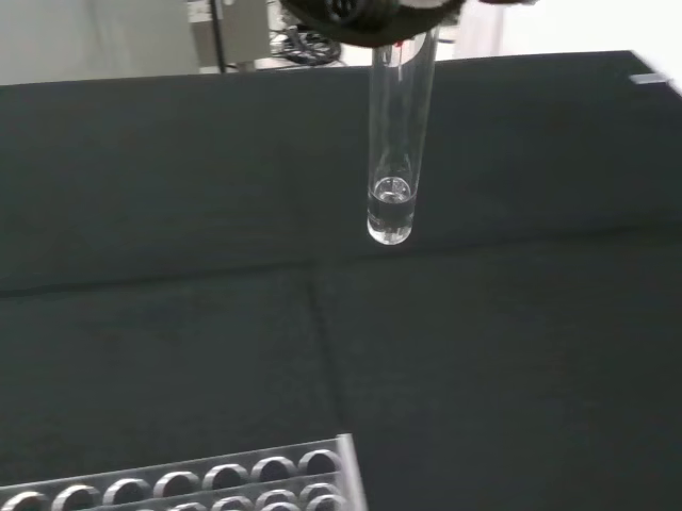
Is it more than 42 inches from the camera to point [342, 294]? Format: JSON
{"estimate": false}

Is it more than 6.4 inches from the camera to the rack at pixel [213, 479]? Format: JSON
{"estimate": true}

Is it more than 50 inches from the camera to point [101, 188]? Format: JSON
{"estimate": false}

Is it more than 11 inches from the camera to point [47, 258]? Format: JSON
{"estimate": true}

